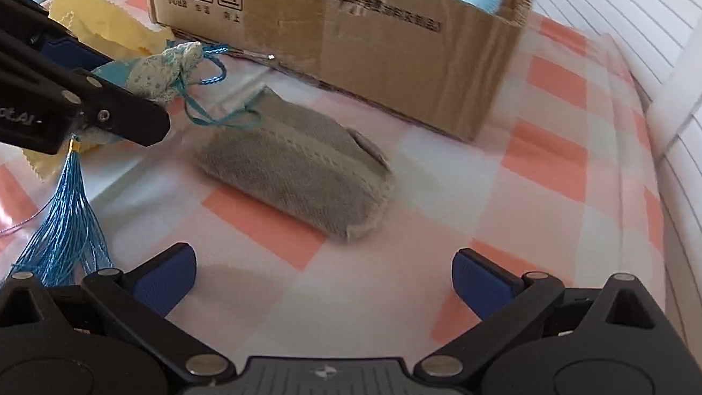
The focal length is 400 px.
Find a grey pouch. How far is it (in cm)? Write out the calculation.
Pixel: (316, 170)
Edges: (229, 126), (385, 204)
Span in the image = √((385 − 229)² + (204 − 126)²) = 174 px
Real span ≈ 8.5 cm
Distance = focal length × real span / span in the image = 400 × 8.5 / 174 = 19.5 cm
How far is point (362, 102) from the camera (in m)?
0.236
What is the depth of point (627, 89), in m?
0.309
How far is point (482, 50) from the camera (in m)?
0.174
